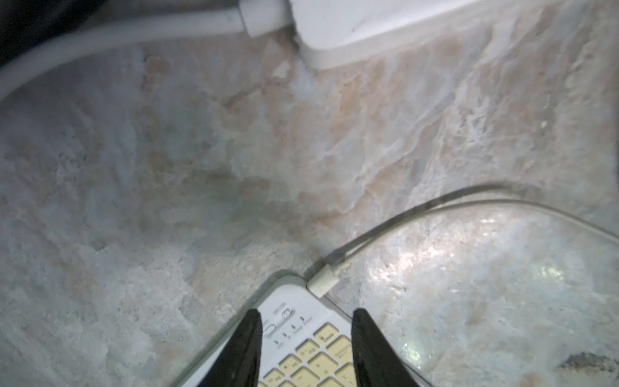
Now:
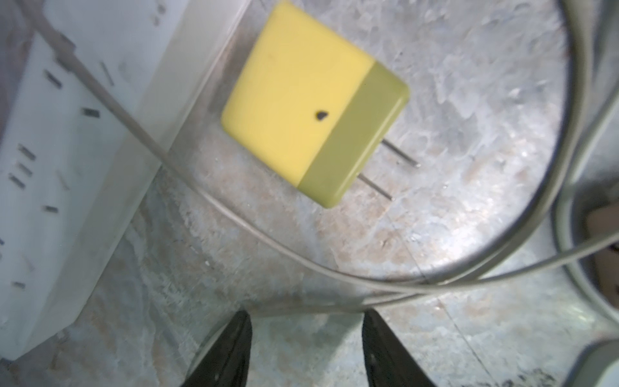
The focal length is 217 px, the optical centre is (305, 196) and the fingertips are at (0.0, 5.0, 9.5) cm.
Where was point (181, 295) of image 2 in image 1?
[480, 137]
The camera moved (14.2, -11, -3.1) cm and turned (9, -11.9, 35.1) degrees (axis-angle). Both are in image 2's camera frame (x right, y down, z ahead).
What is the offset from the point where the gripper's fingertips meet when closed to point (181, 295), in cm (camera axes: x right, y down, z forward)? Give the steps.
Match in image 1: (480, 137)
Lens distortion: small
Corrected for the turn = (480, 137) rotated by (-9, 11.9, -35.1) degrees = (481, 51)
Disparity in x = 481 - 181 = 300 px
Pixels from centre = 481 - 305 = 176 px
Depth = (focal length * move right - pixels from centre * move ahead) / disparity = (217 * 14.2 - 176 * (-3.1)) / 300 = (3081.4 - (-545.6)) / 300 = 3627 / 300 = 12.1 cm
Right of the camera ≈ -6.9 cm
Down from the camera ≈ 5.1 cm
Offset = (right, down, depth) - fingertips = (-6.9, 5.1, 12.1) - (0.0, 5.0, 9.5) = (-6.9, 0.1, 2.6) cm
Is that point where the fingertips would close? no
